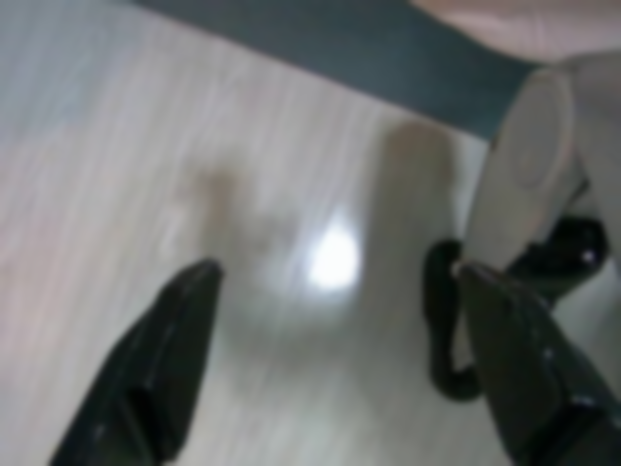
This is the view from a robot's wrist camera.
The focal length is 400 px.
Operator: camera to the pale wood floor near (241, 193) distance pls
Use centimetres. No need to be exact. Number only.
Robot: 53
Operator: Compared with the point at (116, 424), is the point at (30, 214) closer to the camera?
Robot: no
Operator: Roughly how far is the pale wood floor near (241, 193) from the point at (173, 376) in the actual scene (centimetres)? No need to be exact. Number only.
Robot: 47
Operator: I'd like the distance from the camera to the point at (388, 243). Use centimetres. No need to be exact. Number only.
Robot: 54
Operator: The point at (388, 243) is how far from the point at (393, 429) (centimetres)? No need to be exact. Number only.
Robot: 25
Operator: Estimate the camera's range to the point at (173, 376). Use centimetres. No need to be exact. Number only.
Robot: 7
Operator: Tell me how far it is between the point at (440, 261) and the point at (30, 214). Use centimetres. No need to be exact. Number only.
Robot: 55
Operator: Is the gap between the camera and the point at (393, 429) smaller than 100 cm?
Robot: yes
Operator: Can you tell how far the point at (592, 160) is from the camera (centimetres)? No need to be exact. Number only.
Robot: 20
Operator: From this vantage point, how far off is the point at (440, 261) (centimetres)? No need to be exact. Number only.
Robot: 51
